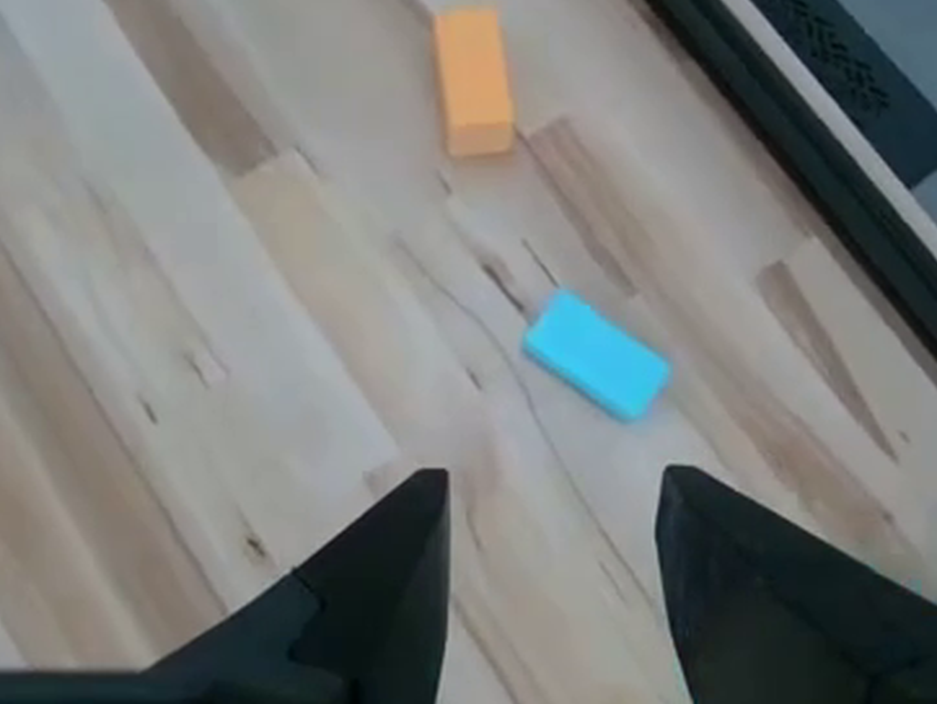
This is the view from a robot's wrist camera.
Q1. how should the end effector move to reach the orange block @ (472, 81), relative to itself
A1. 13 millimetres left, 41 millimetres up, 304 millimetres forward.

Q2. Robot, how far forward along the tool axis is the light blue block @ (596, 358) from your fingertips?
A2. ~250 millimetres.

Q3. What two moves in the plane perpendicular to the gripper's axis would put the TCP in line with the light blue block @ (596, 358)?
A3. 42 millimetres right, 72 millimetres down.

